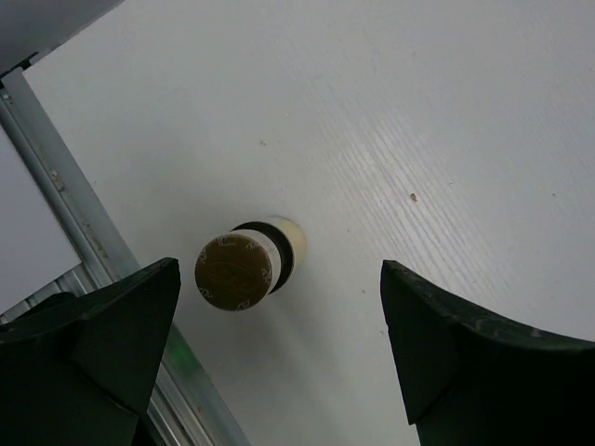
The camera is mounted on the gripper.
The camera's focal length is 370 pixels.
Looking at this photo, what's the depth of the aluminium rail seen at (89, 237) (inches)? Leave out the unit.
11.8

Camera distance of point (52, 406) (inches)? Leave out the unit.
2.9

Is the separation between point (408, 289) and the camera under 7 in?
yes

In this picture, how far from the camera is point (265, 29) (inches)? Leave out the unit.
10.8

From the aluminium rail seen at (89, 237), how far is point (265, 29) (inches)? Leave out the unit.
8.6

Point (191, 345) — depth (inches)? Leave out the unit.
11.1

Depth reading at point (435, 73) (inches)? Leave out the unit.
10.5

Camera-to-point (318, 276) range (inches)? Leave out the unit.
10.8

